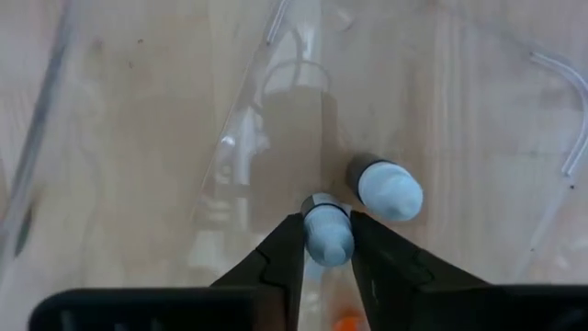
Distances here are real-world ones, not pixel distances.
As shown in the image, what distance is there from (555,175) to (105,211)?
197 mm

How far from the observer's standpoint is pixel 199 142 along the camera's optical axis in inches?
4.95

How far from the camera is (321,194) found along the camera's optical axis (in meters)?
0.12

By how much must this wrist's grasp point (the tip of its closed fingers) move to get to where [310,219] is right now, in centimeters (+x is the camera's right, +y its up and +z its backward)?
(-0.6, 0.3, 1.4)

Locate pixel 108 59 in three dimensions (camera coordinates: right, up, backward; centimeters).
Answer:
(-7.7, 4.5, -12.1)

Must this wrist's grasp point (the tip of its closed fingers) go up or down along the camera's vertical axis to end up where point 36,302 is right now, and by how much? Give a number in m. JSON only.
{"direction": "down", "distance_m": 0.043}

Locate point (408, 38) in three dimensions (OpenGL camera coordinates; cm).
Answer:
(4.5, 5.3, -12.0)

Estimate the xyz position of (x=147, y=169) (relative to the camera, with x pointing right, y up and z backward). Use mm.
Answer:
(-64, -1, -127)

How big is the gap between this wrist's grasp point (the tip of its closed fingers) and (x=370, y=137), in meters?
0.04

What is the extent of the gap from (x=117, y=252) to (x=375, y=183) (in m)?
0.12

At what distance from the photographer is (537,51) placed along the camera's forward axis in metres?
0.12

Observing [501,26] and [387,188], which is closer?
[387,188]

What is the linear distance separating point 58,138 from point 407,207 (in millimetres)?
142

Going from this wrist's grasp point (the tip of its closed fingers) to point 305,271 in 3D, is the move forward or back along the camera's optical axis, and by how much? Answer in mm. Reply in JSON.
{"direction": "forward", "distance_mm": 24}

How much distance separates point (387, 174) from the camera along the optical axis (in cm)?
9.8

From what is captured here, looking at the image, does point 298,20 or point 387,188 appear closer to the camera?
point 387,188

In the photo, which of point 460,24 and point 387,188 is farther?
point 460,24

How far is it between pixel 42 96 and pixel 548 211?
0.22m

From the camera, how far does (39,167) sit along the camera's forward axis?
0.417ft

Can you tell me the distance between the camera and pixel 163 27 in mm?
119

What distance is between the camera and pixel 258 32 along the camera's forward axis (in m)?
0.12

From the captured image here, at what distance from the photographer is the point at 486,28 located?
0.12 meters

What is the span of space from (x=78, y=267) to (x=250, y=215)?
0.271 ft

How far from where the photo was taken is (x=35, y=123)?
12.4 cm
